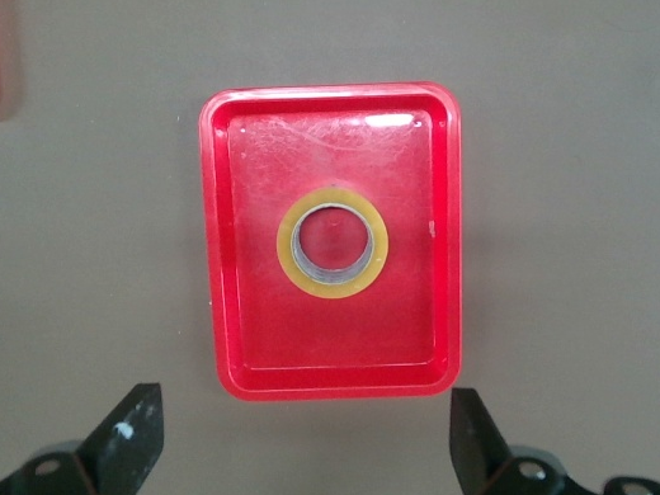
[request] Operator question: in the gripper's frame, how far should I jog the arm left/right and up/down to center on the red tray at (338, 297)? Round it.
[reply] right 1 cm, down 6 cm
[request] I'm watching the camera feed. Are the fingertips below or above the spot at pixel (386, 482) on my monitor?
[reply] above
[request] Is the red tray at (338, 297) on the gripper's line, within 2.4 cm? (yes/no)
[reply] no
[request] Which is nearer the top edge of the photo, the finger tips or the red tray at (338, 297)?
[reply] the red tray at (338, 297)
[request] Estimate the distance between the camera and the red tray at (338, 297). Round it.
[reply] 50 cm
